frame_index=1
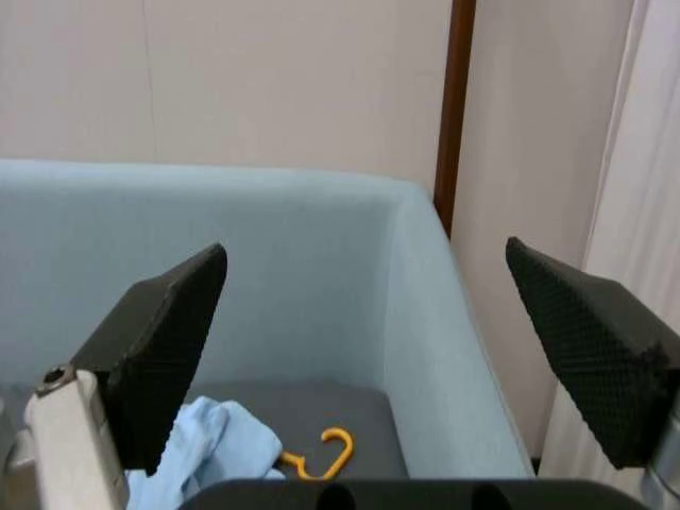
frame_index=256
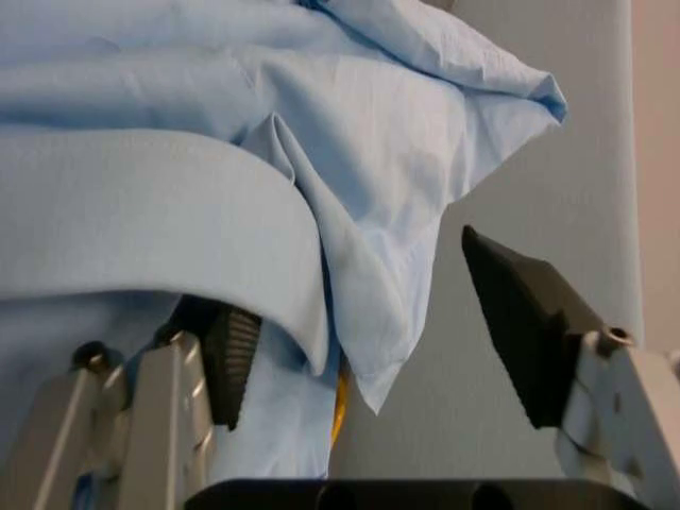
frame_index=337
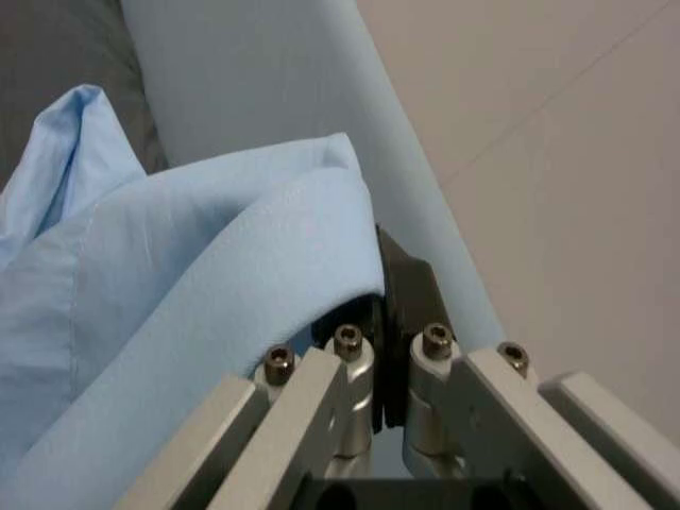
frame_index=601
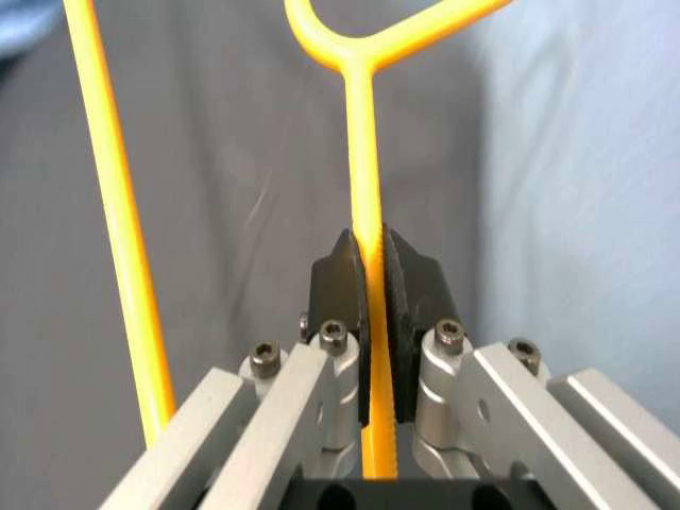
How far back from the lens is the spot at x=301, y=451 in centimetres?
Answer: ~6.5 centimeters
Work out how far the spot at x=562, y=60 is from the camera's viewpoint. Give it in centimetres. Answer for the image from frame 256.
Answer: ~67.2 centimeters
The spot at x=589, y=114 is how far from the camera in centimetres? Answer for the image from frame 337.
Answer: ~44.7 centimeters
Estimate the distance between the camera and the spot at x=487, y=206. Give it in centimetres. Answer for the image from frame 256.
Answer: ~57.9 centimeters
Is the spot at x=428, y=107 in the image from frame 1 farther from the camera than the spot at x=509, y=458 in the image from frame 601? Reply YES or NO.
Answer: YES
